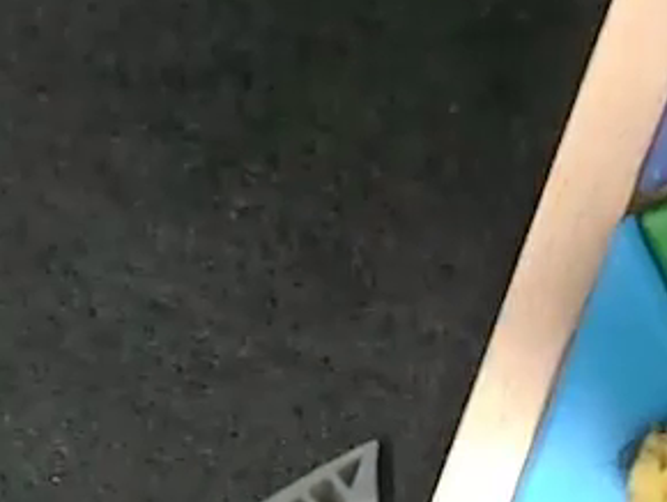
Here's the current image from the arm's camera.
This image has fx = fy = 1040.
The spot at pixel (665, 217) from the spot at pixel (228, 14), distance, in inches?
Around 2.5 in.
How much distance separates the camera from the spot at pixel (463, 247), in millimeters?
Roughly 139 mm.
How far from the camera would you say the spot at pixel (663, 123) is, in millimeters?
Looks like 125 mm.
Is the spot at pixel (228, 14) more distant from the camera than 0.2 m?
No.
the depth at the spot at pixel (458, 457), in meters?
Estimated at 0.146 m.
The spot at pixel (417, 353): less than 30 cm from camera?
Yes.
